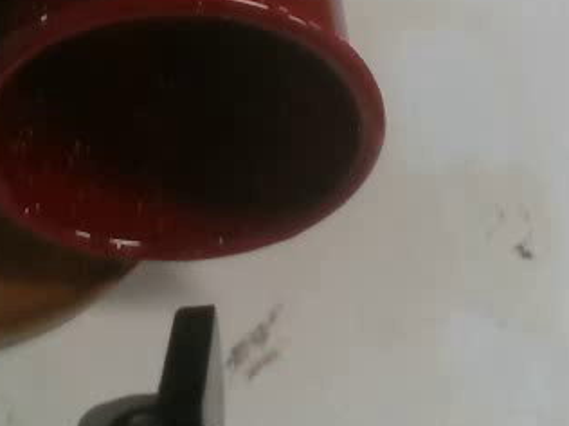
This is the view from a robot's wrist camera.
Operator: Find the distance between the red mug at pixel (184, 56) and the camera. In cm, please. Roughly is fine. Leave out the unit.
Robot: 32
Operator: Estimate the distance between the camera and the surface at (267, 76). In cm, please. Roughly is fine. Leave out the unit.
Robot: 30
Operator: What is the direct line distance between the surface at (479, 58) and the red mug at pixel (184, 56), in cm? Roughly is fine. Leave out the unit.
Robot: 14
